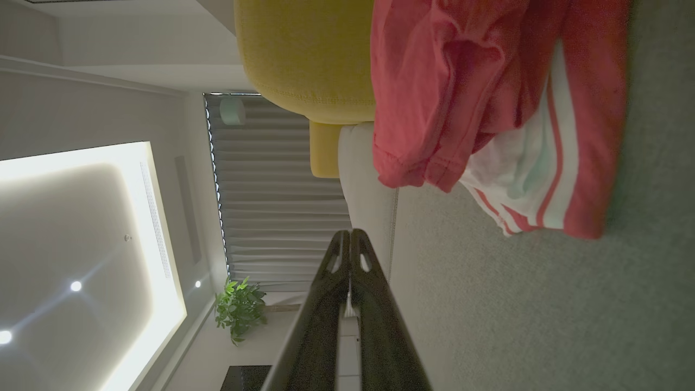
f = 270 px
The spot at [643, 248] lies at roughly 4 in from the camera.
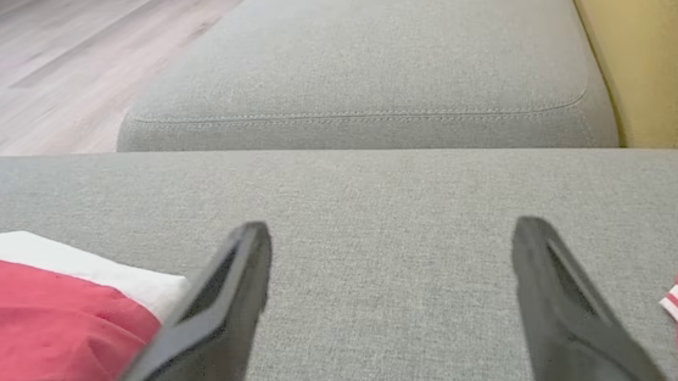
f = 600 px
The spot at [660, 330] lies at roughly 10 in from the camera.
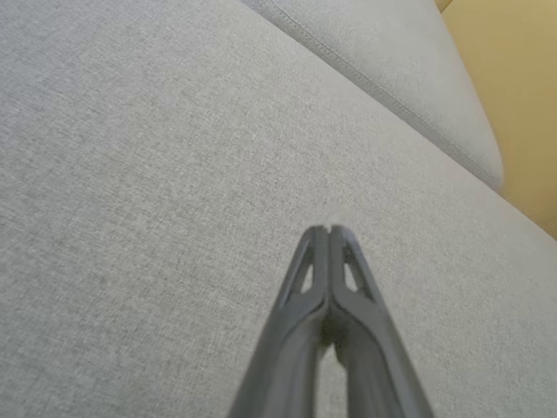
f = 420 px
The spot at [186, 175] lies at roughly 9 in from the camera.
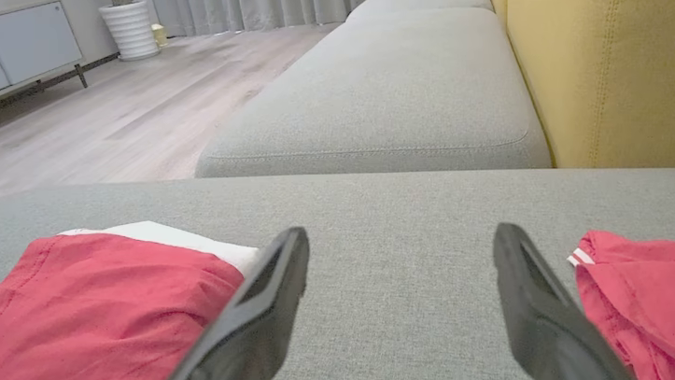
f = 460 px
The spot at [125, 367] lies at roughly 10 in from the camera.
